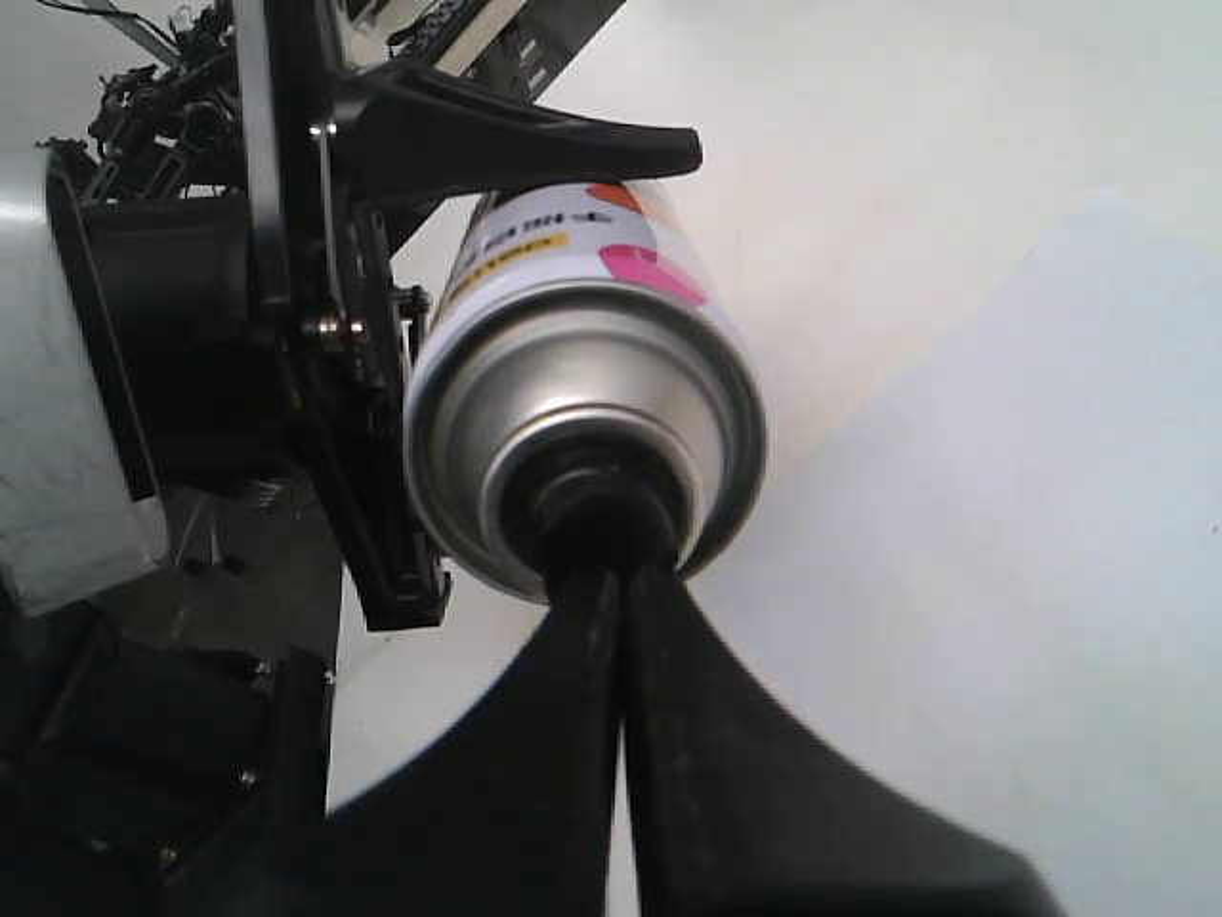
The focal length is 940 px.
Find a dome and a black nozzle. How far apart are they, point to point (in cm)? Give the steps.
Dome: at (573, 409), depth ≈ 13.1 cm
Black nozzle: at (594, 503), depth ≈ 12.4 cm
Difference in the image plane ≈ 1.3 cm
Depth difference = 13.1 − 12.4 = 0.7 cm
Distance = √(difference in the image plane² + depth difference²) = √(1.3² + 0.7²) = 1.5 cm
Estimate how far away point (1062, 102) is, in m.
0.361
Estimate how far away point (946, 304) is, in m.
0.345
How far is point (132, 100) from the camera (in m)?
2.641
